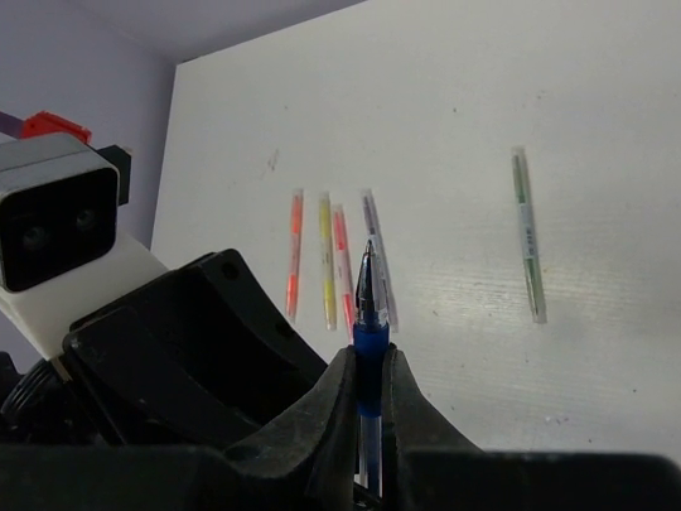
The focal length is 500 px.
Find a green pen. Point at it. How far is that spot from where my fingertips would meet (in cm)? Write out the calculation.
Where the fingertips would meet: pixel (372, 362), depth: about 14.9 cm
Green pen: pixel (518, 154), depth: about 43.3 cm
Ahead = object depth - fingertip depth = 43.3 - 14.9 = 28.4 cm
Right of the fingertips: about 11.9 cm
Down from the fingertips: about -14.6 cm
Total distance = sqrt(ahead^2 + right^2 + down^2) = sqrt(28.4^2 + 11.9^2 + (-14.6)^2) = 34.1 cm
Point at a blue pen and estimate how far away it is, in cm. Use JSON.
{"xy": [370, 302], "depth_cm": 13.2}
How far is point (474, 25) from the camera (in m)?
0.471
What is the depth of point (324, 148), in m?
0.562
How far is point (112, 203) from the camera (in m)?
0.176
